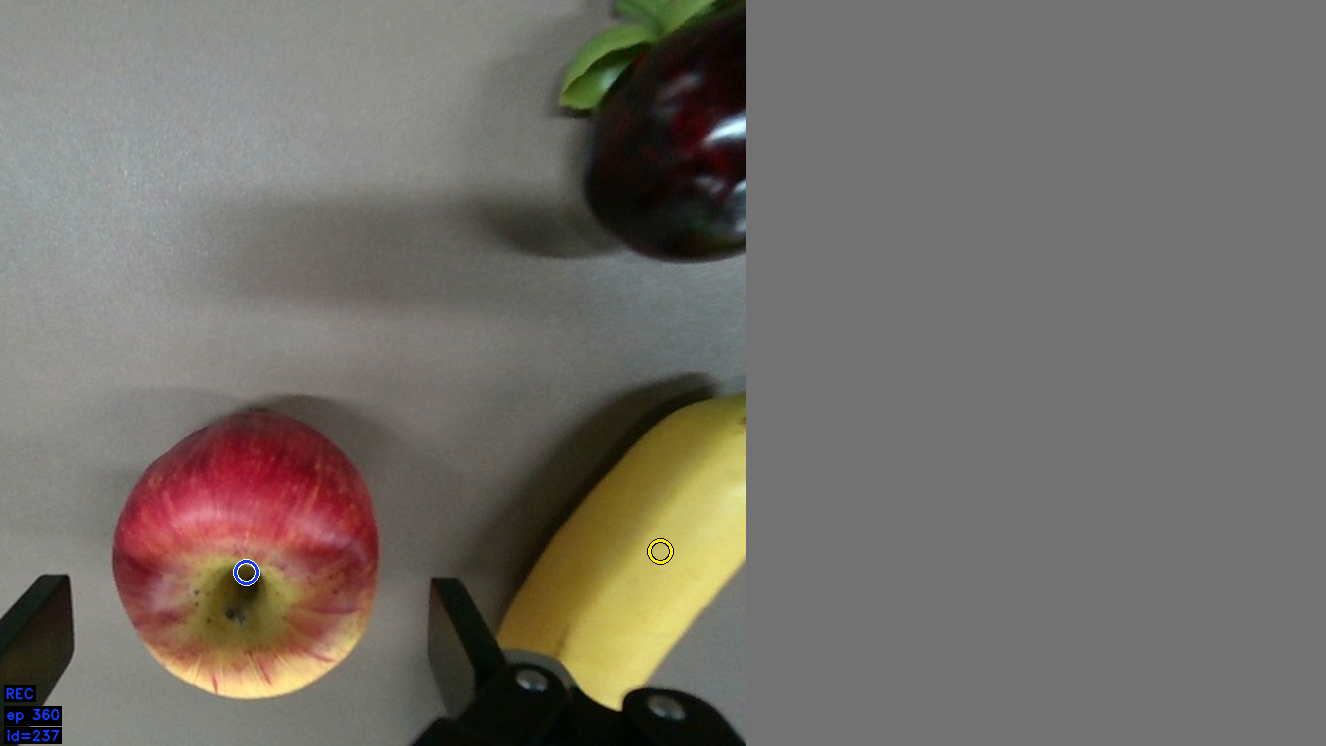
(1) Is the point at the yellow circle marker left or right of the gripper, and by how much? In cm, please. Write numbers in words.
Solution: right eleven centimetres
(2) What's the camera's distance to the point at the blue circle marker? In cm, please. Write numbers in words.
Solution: sixteen centimetres
